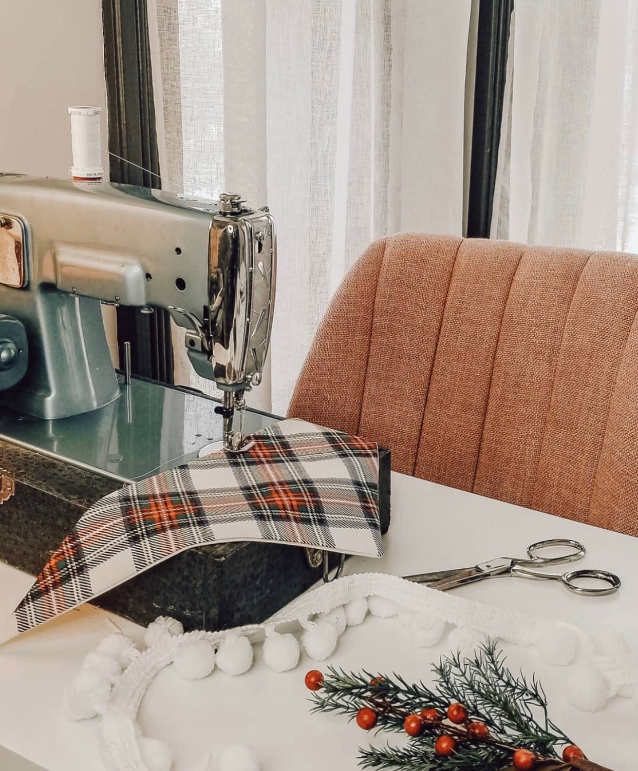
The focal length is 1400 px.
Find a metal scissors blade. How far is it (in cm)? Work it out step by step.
Location: (464, 574)
Opposite edges: (406, 580), (511, 565)
Apparent span = √((511 − 406)² + (580 − 565)²) = 106 px
Actual span ≈ 7.6 cm
Depth = focal length × actual span / apparent span = 1400 × 7.6 / 106 = 100.4 cm
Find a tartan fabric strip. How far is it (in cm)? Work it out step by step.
Location: (219, 509)
Opposite edges: (18, 605), (376, 463)
Apparent span = √((376 − 18)² + (605 − 463)²) = 385 px
Actual span ≈ 26.6 cm
Depth = focal length × actual span / apparent span = 1400 × 26.6 / 385 = 96.7 cm
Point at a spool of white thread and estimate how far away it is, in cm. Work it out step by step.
Location: (86, 142)
Opposite edges: (84, 107), (88, 179)
Apparent span = √((88 − 84)² + (179 − 107)²) = 72 px
Actual span ≈ 5.5 cm
Depth = focal length × actual span / apparent span = 1400 × 5.5 / 72 = 106.9 cm
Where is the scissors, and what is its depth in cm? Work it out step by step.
Location: (527, 571)
Opposite edges: (404, 577), (616, 575)
Apparent span = √((616 − 404)² + (577 − 575)²) = 212 px
Actual span ≈ 15.4 cm
Depth = focal length × actual span / apparent span = 1400 × 15.4 / 212 = 101.7 cm
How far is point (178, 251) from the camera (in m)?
1.013
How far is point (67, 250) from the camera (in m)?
1.064
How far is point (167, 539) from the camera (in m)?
0.920
